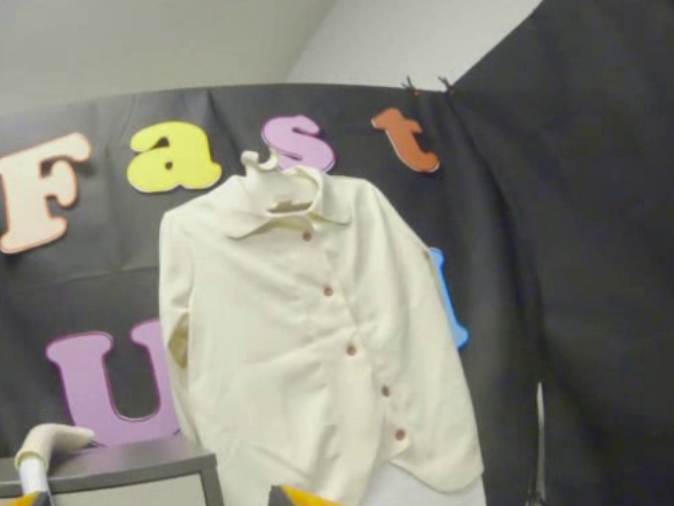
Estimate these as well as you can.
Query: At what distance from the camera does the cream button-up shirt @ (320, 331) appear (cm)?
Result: 60.6 cm
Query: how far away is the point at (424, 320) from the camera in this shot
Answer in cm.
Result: 67.7 cm
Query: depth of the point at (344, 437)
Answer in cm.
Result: 54.5 cm
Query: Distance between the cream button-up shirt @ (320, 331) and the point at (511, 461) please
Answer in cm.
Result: 92.1 cm
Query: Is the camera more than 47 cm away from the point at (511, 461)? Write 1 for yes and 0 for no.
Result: 1
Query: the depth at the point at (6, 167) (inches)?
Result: 33.2 in
